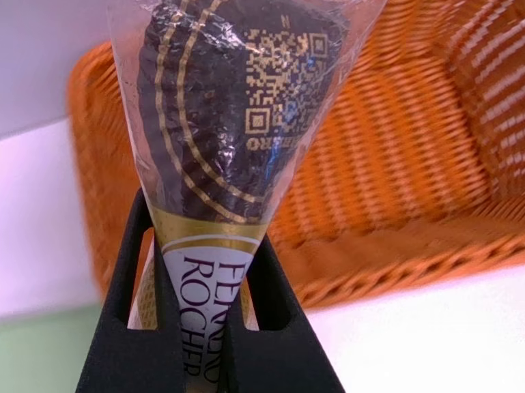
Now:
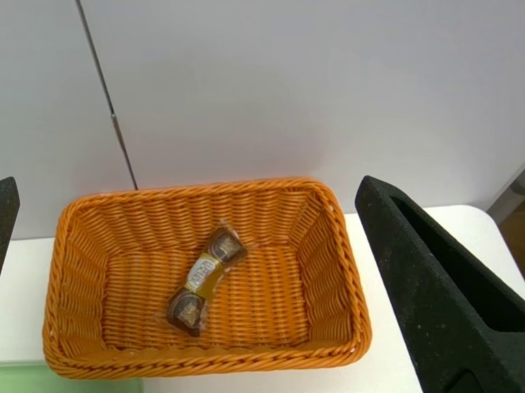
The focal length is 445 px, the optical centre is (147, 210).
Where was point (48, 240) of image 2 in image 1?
[55, 126]
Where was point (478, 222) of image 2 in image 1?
out of view
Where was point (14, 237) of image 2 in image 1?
[5, 133]
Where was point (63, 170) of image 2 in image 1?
[53, 3]
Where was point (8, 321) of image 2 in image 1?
[33, 252]
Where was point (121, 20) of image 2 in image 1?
out of view
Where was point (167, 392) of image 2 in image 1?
hidden
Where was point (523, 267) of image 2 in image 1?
out of view
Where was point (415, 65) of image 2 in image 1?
out of view
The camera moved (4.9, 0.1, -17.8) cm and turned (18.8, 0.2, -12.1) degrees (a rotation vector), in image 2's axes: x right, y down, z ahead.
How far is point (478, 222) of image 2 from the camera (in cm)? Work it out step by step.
Same point in image 1: out of view, so can't triangulate
Depth by eye ≈ 51.2 cm
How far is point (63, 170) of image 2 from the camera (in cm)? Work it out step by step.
Same point in image 1: (53, 3)
Lens distortion: small
Without the rotation = (53, 3) rotated by (-18.8, -0.2, 12.1) degrees = (87, 148)
Parallax in x = 87 − 63 = 24 px
Pixels from centre = 87 − 147 = -60 px
Depth = (focal length × move right − pixels from centre × move ahead) ÷ parallax = (445 × 4.9 − (-60) × (-17.8)) ÷ 24 = (2180.5 − 1068) ÷ 24 = 1112.5 ÷ 24 = 46.4 cm
